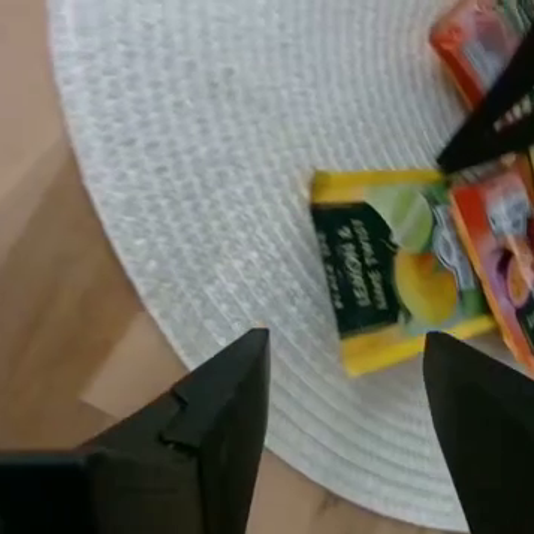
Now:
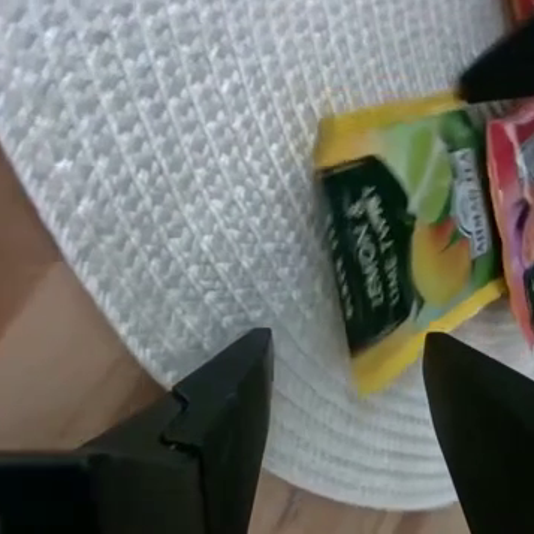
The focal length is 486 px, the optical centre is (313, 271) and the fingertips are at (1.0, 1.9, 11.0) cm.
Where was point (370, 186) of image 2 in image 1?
[356, 219]
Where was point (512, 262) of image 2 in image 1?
[498, 299]
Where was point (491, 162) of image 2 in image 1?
[459, 215]
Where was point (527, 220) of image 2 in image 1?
[510, 265]
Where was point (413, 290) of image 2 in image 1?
[399, 302]
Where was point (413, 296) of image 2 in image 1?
[400, 307]
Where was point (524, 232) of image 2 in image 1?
[508, 275]
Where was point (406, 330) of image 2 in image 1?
[396, 333]
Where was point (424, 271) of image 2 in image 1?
[409, 289]
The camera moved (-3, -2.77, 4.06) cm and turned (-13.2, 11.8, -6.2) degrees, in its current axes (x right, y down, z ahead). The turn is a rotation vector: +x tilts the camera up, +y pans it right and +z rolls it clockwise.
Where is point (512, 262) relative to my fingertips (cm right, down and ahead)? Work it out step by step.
Match in image 1: (498, 299)
Lens distortion: small
Without the rotation = (498, 299) rotated by (13.2, -11.8, 6.2) degrees = (393, 201)
Disparity in x = 393 - 512 = -119 px
Pixels from centre = 393 - 313 = 80 px
Depth = (focal length * move right - pixels from centre * move ahead) / disparity = (486 * (-3) - 80 * 4.06) / (-119) = (-1458 - 324.8) / (-119) = -1782.8 / (-119) = 15.0 cm
Right of the camera = (x - centre x) * depth / focal length = (512 - 313) * 15.0 / 486 = 6.1 cm
Down from the camera = (y - centre y) * depth / focal length = (262 - 271) * 15.0 / 486 = -0.3 cm
Offset = (right, down, depth) - fingertips = (6.1, -0.3, 15.0) - (1.0, 1.9, 11.0) = (5.1, -2.2, 4.0) cm
Would the fingertips close on that exact spot? no
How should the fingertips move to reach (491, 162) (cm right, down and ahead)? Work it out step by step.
Match in image 1: (459, 215)
Lens distortion: small
Without the rotation = (459, 215) rotated by (13.2, -11.8, 6.2) degrees = (370, 112)
Disparity in x = 370 - 491 = -121 px
Pixels from centre = 370 - 313 = 57 px
Depth = (focal length * move right - pixels from centre * move ahead) / disparity = (486 * (-3) - 57 * 4.06) / (-121) = (-1458 - 231.42) / (-121) = -1689.42 / (-121) = 14.0 cm
Right of the camera = (x - centre x) * depth / focal length = (491 - 313) * 14.0 / 486 = 5.1 cm
Down from the camera = (y - centre y) * depth / focal length = (162 - 271) * 14.0 / 486 = -3.1 cm
Offset = (right, down, depth) - fingertips = (5.1, -3.1, 14.0) - (1.0, 1.9, 11.0) = (4.1, -5.0, 3.0) cm
Would the fingertips close on that exact spot? no
